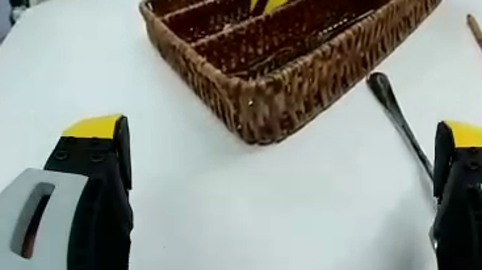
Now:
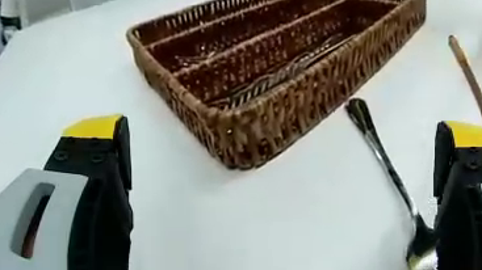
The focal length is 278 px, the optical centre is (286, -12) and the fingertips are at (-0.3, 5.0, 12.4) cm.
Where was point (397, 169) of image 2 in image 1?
[421, 144]
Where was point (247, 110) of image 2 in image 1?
[272, 80]
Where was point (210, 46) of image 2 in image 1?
[226, 18]
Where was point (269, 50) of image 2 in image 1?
[288, 22]
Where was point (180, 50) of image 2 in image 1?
[195, 22]
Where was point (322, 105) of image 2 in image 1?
[344, 78]
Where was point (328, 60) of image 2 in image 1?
[352, 31]
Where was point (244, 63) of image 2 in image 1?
[263, 34]
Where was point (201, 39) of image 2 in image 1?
[217, 11]
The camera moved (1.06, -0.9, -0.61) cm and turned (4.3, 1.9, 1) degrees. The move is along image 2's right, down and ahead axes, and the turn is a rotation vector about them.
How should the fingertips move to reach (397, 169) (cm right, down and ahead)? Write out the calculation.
Match in image 1: (421, 144)
Lens distortion: too large to triangulate
Depth ~ 14.1 cm
Right of the camera ~ 7.2 cm
Down from the camera ~ 11.6 cm
Offset = (right, down, depth) - fingertips = (7.2, 11.6, 14.1) - (-0.3, 5.0, 12.4) = (7.5, 6.6, 1.7) cm
Between the fingers? no
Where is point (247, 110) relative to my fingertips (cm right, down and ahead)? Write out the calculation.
Match in image 1: (272, 80)
Lens distortion: too large to triangulate
Depth ~ 15.2 cm
Right of the camera ~ -2.3 cm
Down from the camera ~ 7.2 cm
Offset = (right, down, depth) - fingertips = (-2.3, 7.2, 15.2) - (-0.3, 5.0, 12.4) = (-2.0, 2.2, 2.8) cm
Between the fingers? no
